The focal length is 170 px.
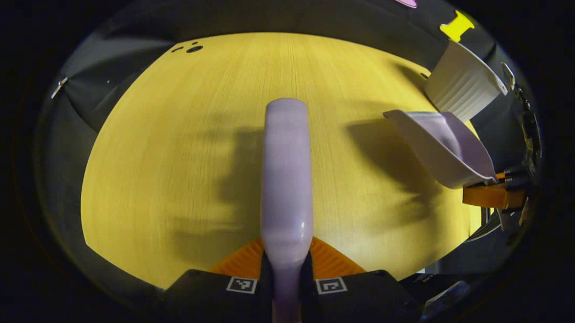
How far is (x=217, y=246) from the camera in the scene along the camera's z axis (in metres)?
0.158

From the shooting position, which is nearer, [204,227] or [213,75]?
[204,227]

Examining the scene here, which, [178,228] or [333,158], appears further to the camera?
[333,158]

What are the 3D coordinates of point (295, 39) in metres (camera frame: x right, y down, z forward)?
(0.029, -0.436, 0.401)

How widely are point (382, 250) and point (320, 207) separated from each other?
0.377ft

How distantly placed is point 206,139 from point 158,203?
0.124 metres

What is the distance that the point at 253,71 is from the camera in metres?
0.298

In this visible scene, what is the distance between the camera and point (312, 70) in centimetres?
31.4

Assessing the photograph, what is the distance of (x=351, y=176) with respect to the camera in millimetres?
213

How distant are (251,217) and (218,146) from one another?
116 mm

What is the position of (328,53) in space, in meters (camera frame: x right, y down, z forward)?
(0.115, -0.343, 0.370)

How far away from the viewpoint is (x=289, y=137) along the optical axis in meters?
0.129

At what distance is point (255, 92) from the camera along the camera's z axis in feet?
0.880

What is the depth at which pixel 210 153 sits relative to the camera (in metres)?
0.210

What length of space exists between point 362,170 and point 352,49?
490mm

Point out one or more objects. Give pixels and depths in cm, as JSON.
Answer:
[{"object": "yellow desktop", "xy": [169, 177], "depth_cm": 18.8}]

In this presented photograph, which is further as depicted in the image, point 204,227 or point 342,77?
point 342,77

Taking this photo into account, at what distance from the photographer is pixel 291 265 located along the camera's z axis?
9.3 centimetres
